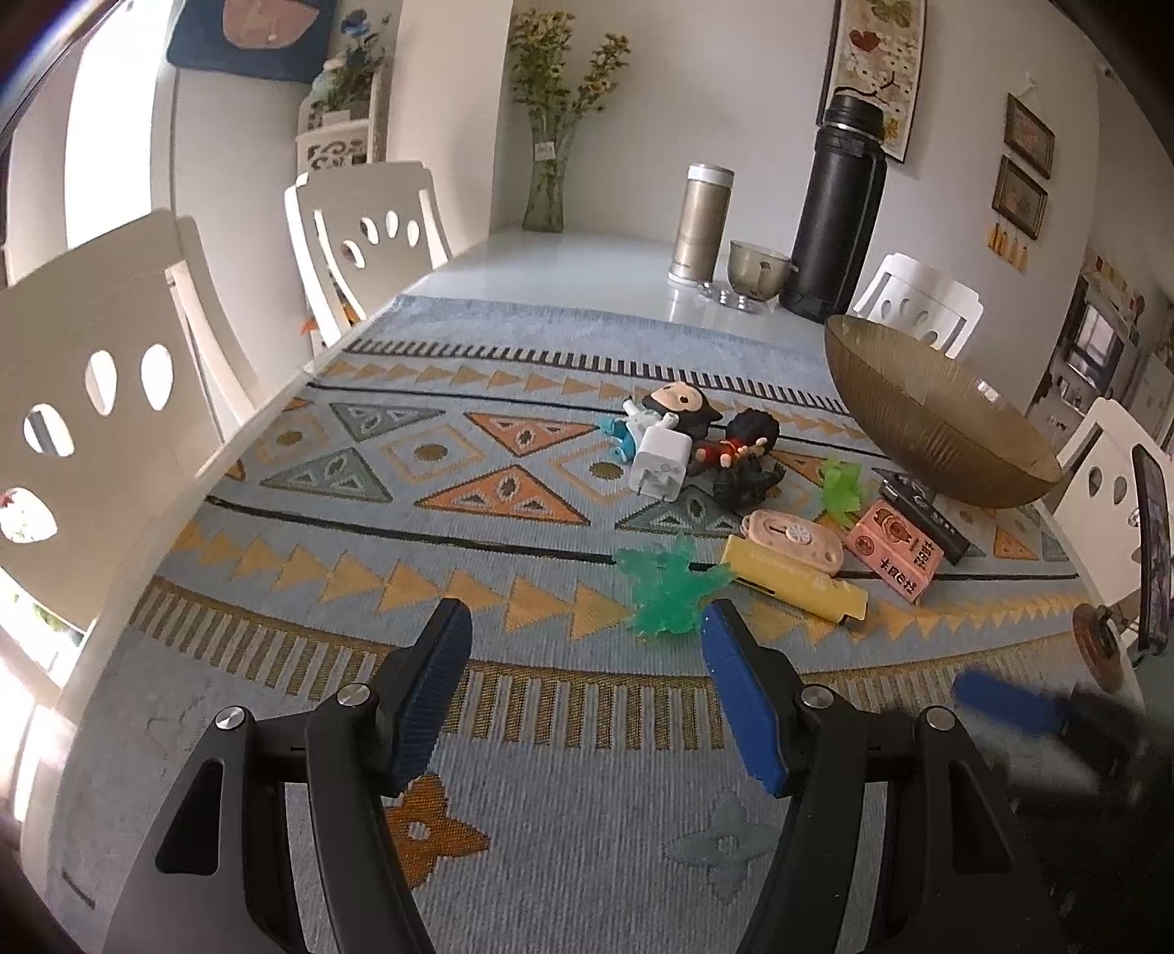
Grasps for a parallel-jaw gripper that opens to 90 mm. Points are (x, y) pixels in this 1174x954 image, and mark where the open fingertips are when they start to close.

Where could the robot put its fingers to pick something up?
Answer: [[807, 477], [865, 502]]

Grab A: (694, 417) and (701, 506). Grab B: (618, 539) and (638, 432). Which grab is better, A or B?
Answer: A

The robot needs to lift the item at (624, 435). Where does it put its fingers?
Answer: [[723, 429], [744, 516]]

